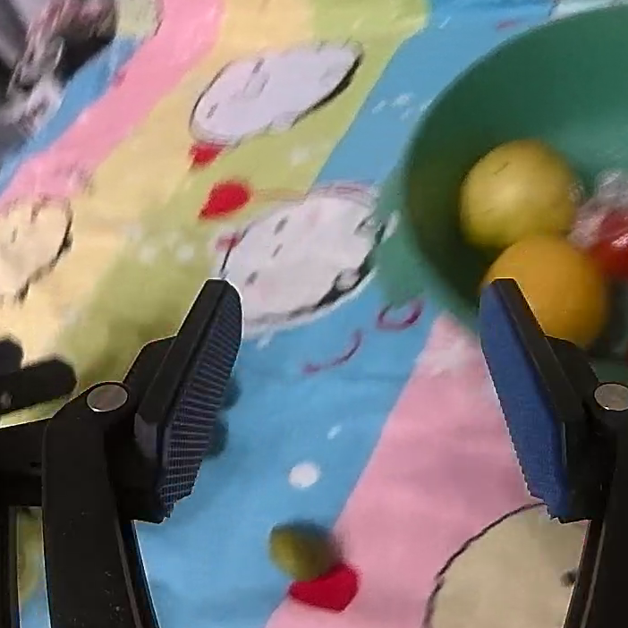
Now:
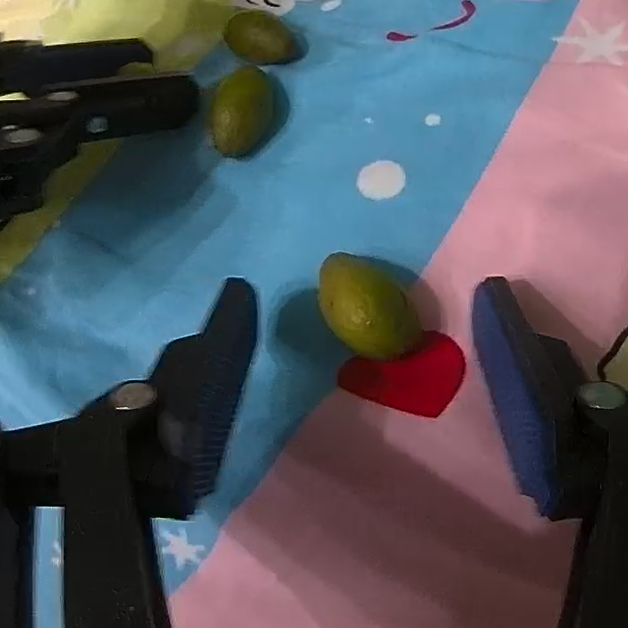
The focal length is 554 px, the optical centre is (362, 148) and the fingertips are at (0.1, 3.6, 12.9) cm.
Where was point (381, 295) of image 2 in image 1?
[306, 539]
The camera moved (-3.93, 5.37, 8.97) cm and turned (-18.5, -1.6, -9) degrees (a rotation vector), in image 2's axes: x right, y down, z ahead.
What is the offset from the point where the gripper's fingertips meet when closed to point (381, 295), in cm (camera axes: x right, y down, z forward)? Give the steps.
Match in image 1: (306, 539)
Lens distortion: too large to triangulate
Estimated depth ≈ 11.7 cm
Right of the camera = (x - centre x) × depth / focal length = (381 - 362) × 11.7 / 554 = 0.4 cm
Down from the camera = (y - centre y) × depth / focal length = (295 - 148) × 11.7 / 554 = 3.1 cm
From the fingertips = (right, down, depth) - fingertips = (0.4, 3.1, 11.7) - (0.1, 3.6, 12.9) = (0.3, -0.5, -1.2) cm
Between the fingers? yes
